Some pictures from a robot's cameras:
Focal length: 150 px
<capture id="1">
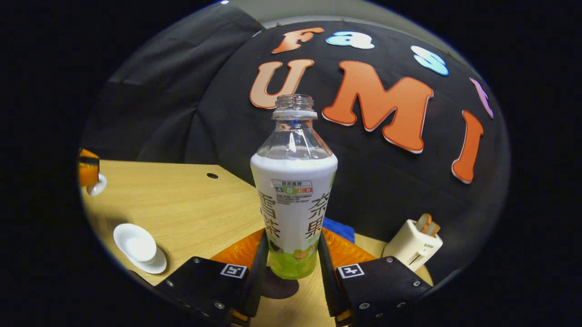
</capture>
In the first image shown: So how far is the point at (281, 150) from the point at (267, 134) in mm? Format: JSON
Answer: {"value_mm": 500}
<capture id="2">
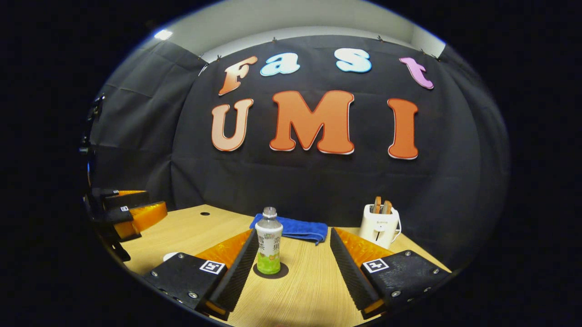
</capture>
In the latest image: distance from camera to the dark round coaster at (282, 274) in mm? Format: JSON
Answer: {"value_mm": 287}
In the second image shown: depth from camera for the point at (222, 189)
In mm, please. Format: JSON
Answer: {"value_mm": 705}
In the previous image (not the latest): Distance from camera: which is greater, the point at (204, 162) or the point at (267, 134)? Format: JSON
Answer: {"value": "point at (204, 162)"}
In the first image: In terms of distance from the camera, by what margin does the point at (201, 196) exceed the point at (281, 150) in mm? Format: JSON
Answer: {"value_mm": 298}
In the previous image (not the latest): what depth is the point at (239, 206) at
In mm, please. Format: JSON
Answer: {"value_mm": 406}
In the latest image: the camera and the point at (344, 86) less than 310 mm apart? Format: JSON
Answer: {"value": false}
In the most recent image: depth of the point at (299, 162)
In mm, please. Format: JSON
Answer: {"value_mm": 584}
